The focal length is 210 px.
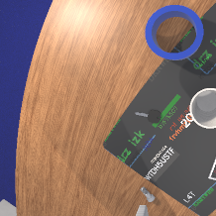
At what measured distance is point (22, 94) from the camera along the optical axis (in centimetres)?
138.6

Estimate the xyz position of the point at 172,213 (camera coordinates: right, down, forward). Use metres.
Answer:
(0.149, 0.258, 0.459)

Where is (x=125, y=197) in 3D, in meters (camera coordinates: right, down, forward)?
(0.035, 0.219, 0.496)

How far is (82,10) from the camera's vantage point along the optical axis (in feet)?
1.450

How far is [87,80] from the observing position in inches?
18.36

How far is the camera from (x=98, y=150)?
19.36 inches

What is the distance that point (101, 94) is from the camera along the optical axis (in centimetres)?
46.1

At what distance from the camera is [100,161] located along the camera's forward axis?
49.6 centimetres

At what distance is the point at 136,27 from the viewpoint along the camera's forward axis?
40.7 cm

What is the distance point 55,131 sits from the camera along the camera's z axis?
525mm
